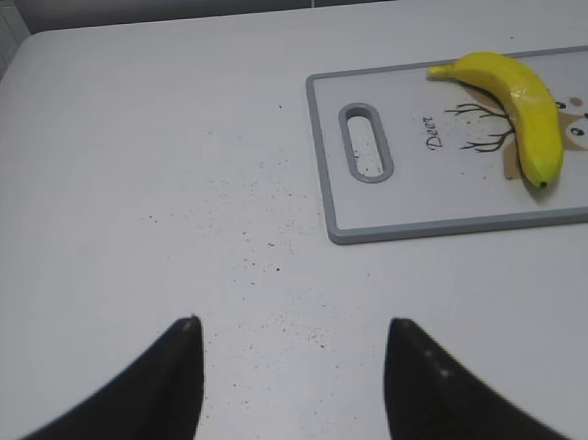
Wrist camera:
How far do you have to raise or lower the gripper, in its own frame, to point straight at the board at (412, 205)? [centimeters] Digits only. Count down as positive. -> 6.0
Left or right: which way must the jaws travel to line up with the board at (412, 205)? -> right
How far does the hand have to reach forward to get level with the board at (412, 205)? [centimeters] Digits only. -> 29.7
